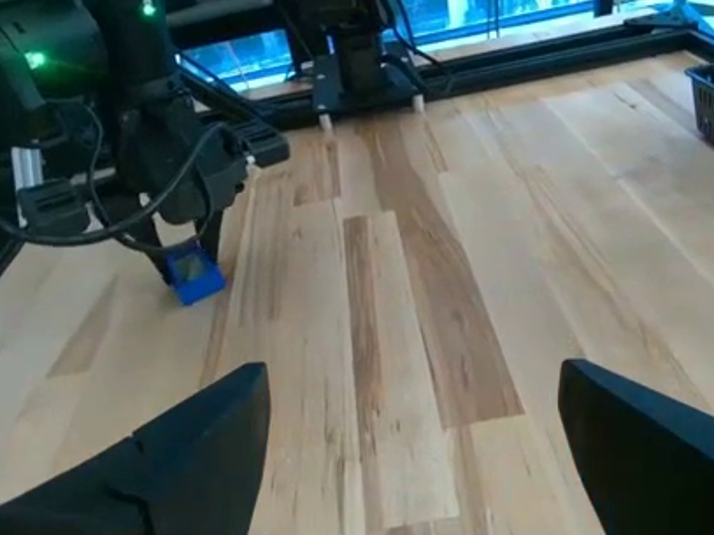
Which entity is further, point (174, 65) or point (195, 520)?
point (174, 65)

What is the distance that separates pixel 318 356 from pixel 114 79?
0.668 feet

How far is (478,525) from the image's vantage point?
24.7 cm

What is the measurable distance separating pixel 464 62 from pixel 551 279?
398mm

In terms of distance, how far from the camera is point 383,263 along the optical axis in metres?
0.417

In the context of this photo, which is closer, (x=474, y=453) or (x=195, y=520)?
(x=195, y=520)

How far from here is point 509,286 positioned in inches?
14.58

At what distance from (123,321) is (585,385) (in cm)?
39.2

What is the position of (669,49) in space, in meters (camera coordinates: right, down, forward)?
(0.355, -0.247, 0.634)

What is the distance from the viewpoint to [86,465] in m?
0.065

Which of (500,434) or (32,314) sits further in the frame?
(32,314)

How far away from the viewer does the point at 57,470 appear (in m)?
0.320

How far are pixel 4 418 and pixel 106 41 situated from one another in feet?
0.796

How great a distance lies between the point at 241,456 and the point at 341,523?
197 mm

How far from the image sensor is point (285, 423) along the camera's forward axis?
1.035 feet

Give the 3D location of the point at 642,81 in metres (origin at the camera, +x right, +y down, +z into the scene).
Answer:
(0.300, -0.194, 0.585)

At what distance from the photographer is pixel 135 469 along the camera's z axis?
0.211ft

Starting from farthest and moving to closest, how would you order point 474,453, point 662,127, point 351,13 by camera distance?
point 351,13 → point 662,127 → point 474,453

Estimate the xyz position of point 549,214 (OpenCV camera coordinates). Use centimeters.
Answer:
(14.7, -4.0, 42.7)

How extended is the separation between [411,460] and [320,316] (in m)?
0.132

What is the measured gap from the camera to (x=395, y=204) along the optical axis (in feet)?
1.582

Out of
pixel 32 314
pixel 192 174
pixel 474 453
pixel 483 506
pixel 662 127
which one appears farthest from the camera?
pixel 662 127

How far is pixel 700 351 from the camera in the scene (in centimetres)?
29.7
